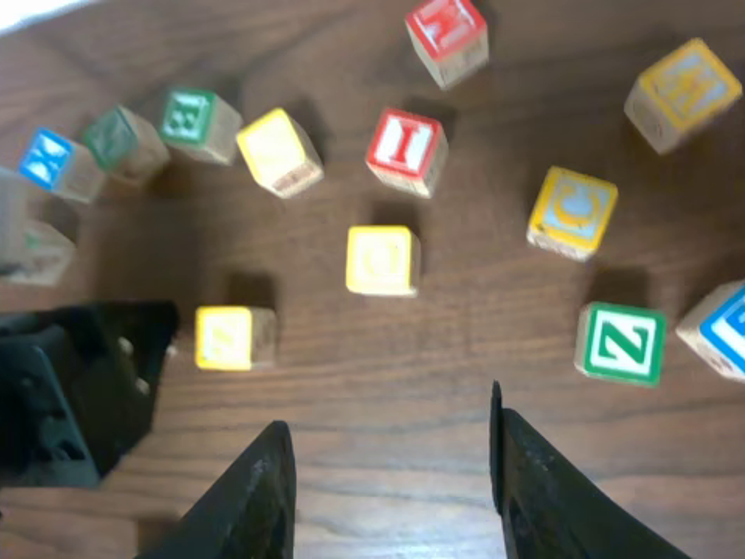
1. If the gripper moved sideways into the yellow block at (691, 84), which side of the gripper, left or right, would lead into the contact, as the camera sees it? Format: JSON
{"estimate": "right"}
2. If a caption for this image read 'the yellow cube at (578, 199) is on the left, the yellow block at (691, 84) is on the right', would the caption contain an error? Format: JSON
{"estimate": "no"}
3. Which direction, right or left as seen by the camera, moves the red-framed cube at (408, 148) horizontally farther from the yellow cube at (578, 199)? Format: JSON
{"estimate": "left"}
